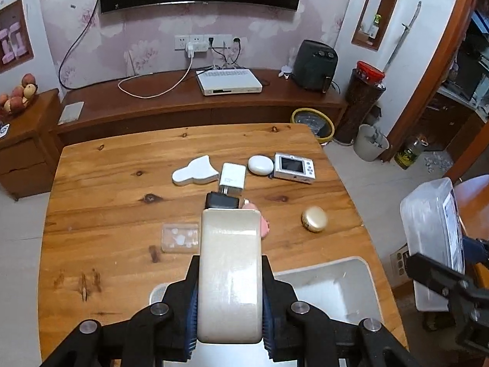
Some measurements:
From where this photo was taken, how far away is the white charger block near [230, 243]? Use meters. Answer in JSON. -> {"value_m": 0.095}
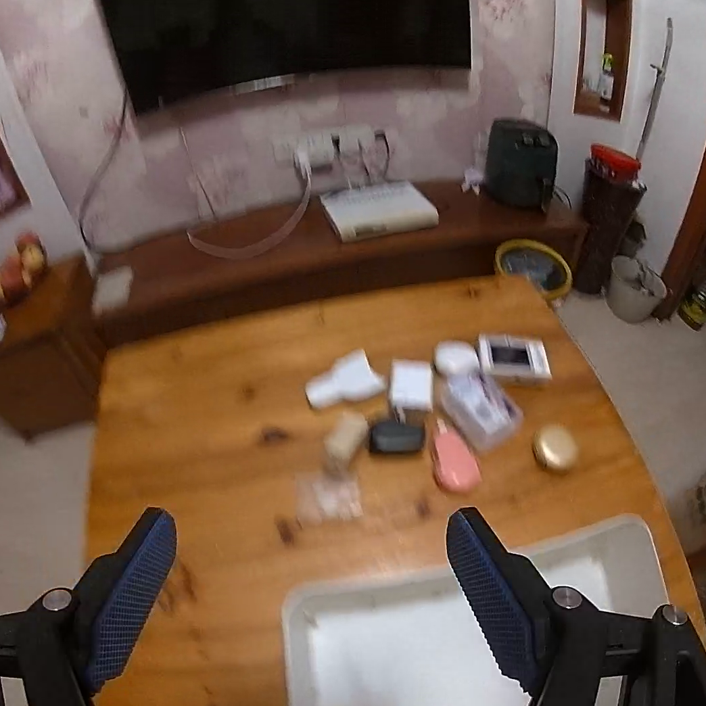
From where this photo was taken, how far away is the white charger block near [413, 377]? Use meters. Answer in JSON. -> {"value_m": 0.442}
